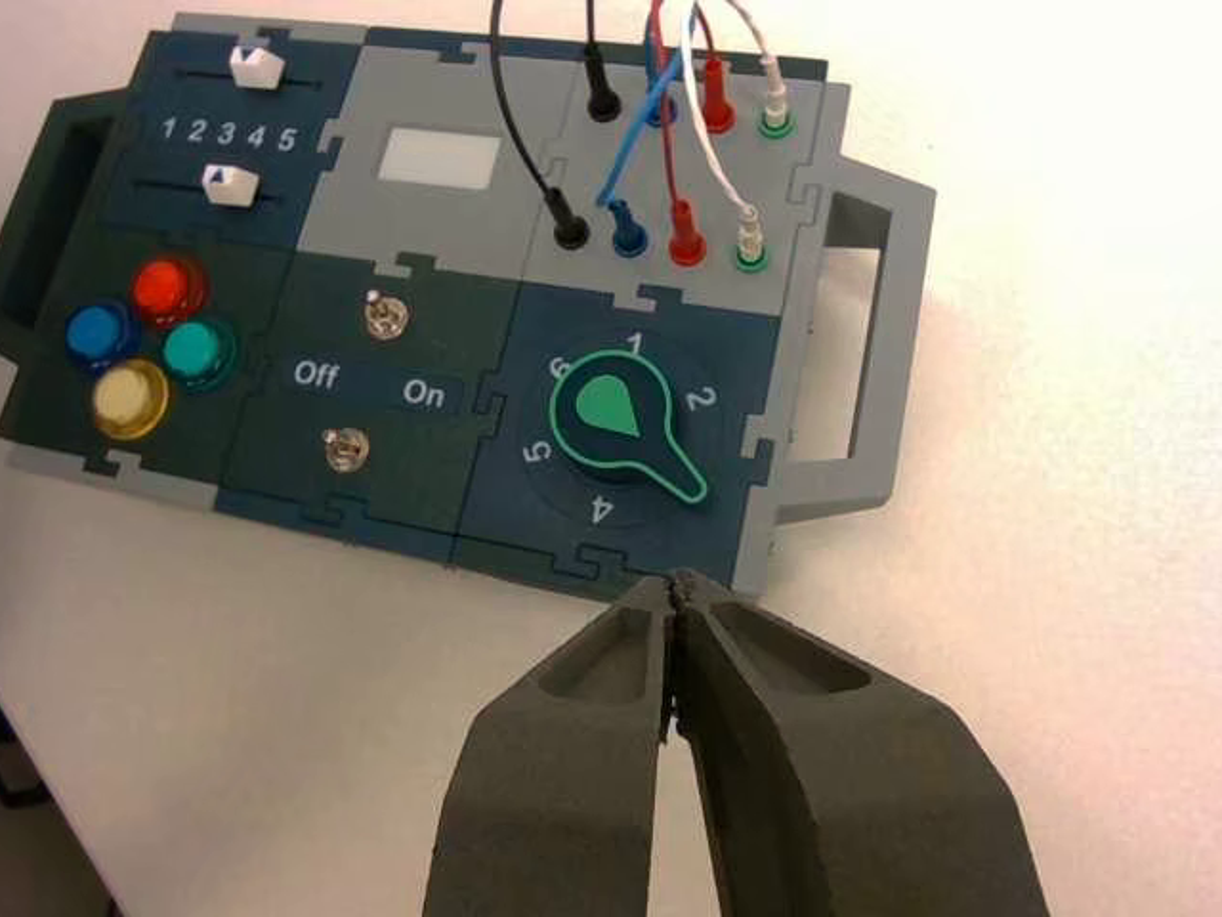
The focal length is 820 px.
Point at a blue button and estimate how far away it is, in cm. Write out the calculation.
Position in the image: (104, 335)
Opposite edges: (70, 349), (131, 318)
Size in the image = √((131 - 70)² + (349 - 318)²) = 68 px
Physical size ≈ 2.7 cm
Depth = focal length × physical size / size in the image = 820 × 2.7 / 68 = 32.6 cm
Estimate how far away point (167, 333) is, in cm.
33.1
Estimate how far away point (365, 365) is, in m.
0.31
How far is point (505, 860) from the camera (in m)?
0.07
